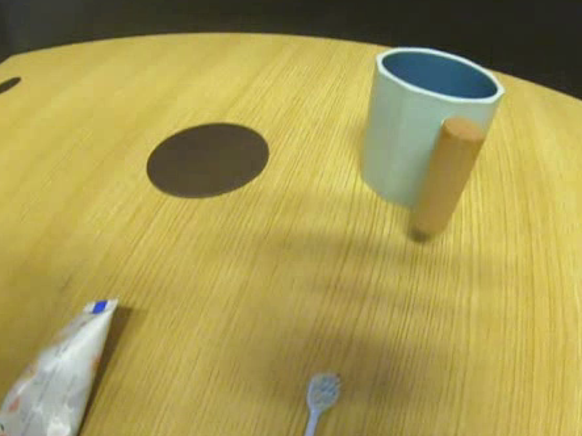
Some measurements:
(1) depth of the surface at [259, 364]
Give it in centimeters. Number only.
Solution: 19.3
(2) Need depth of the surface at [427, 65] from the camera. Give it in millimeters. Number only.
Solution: 260
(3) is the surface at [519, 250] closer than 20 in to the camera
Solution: Yes.
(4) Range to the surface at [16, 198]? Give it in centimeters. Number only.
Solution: 29.2
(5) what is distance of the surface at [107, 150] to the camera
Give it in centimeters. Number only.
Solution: 32.6
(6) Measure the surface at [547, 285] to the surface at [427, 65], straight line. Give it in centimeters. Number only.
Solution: 17.3
